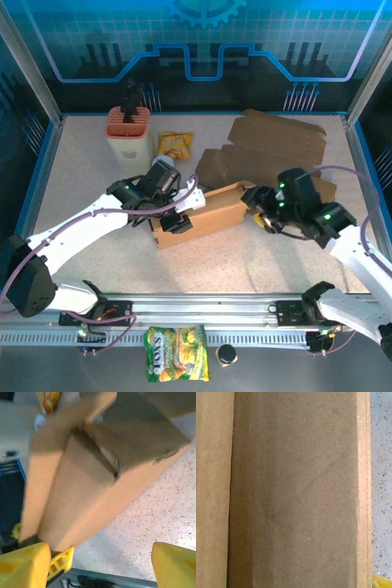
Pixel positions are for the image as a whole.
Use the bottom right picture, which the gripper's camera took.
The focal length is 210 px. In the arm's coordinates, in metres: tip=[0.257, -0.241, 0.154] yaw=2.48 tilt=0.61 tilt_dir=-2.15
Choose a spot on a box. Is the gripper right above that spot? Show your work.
Box: at (289, 499)
Spot straight below the gripper: (301, 585)
Offset right in the image ~ -0.002 m
Offset up in the image ~ 0.033 m
Image right, in the arm's axes = (cos(yaw), sin(yaw)) = (cos(2.48), sin(2.48)) = (-0.789, 0.614)
Image up, in the arm's axes = (-sin(yaw), cos(yaw)) = (-0.614, -0.789)
Move = offset right * image right + offset up * image up = -0.002 * (-0.789, 0.614) + 0.033 * (-0.614, -0.789) = (-0.019, -0.027) m
Target = tip + move = (0.257, -0.241) + (-0.019, -0.027) = (0.238, -0.268) m
Distance to move = sqrt((-0.019)**2 + (-0.027)**2) = 0.033 m
Lined up (within 0.02 m)? 0.033 >= 0.02, so no
